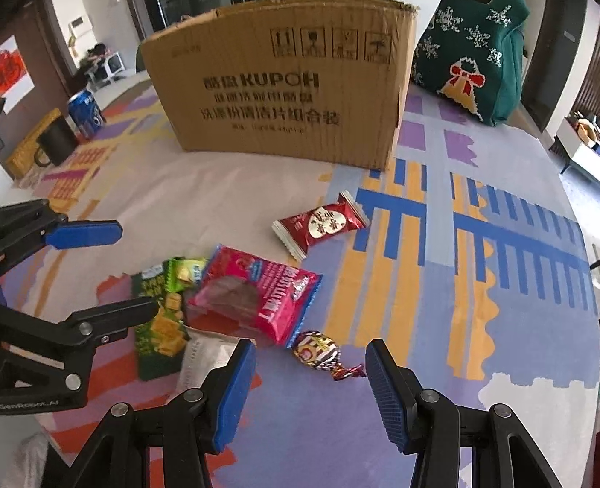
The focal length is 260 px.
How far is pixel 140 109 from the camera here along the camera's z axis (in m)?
0.414

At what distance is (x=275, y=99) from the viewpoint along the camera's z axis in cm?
19.2

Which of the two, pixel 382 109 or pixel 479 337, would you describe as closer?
pixel 479 337

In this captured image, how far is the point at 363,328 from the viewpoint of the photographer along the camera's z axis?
15.7 cm

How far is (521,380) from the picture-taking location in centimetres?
11.8

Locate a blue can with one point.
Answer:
(85, 112)

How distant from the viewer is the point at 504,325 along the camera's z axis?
0.143m

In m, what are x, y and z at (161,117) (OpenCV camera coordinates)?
(-0.232, -0.218, 0.362)

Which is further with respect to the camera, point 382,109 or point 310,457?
point 382,109

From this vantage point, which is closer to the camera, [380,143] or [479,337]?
[479,337]

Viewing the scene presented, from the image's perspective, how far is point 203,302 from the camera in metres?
0.158

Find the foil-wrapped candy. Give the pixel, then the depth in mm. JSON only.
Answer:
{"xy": [318, 352], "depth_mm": 136}

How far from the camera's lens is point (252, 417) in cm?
13.2

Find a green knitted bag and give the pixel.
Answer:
(469, 53)

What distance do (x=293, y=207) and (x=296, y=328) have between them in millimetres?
105

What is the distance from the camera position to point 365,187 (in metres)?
0.222

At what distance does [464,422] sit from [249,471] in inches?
5.08

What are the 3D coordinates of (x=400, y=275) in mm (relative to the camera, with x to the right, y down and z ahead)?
(70, 21, 174)

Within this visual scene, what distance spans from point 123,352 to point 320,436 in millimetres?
159

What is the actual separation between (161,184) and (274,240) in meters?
0.159
